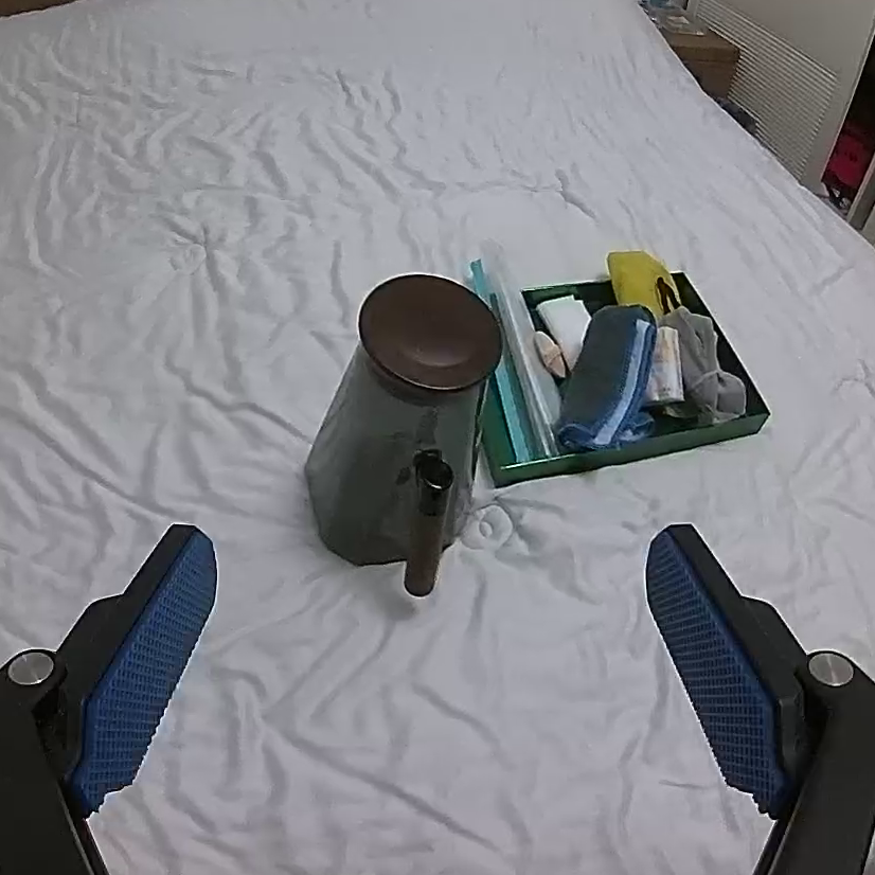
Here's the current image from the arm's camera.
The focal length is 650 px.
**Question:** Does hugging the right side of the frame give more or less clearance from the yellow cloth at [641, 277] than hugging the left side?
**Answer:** less

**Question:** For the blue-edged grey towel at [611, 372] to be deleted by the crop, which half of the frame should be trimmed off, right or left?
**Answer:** right

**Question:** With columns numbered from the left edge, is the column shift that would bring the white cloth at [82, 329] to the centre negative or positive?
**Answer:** positive

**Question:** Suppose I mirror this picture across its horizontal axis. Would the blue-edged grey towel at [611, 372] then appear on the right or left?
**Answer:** right

